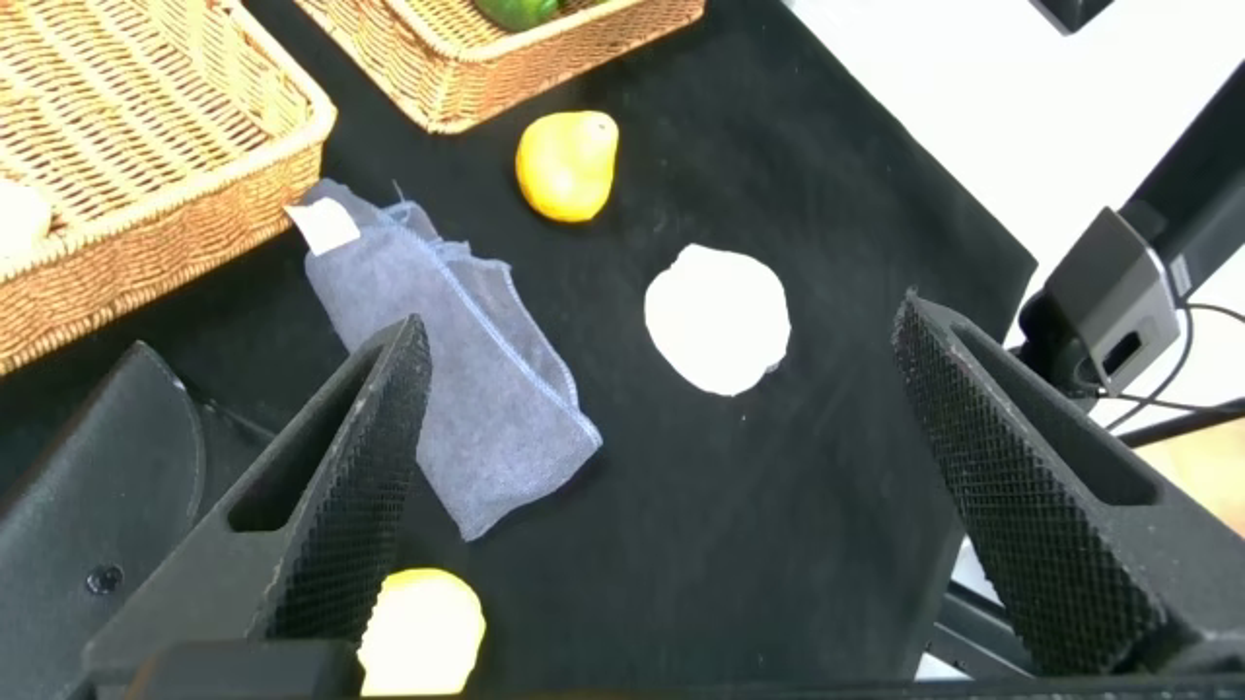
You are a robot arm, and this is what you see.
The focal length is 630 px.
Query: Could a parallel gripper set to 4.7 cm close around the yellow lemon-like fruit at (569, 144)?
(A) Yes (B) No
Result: (B)
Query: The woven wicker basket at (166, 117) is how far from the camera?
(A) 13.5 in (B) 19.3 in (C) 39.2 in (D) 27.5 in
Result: (A)
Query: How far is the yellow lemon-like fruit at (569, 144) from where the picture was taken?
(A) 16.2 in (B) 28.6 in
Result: (A)
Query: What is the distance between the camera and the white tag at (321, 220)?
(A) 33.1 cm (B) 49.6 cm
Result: (A)
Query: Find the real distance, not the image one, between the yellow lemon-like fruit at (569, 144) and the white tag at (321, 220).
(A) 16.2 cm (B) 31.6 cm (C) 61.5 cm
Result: (A)
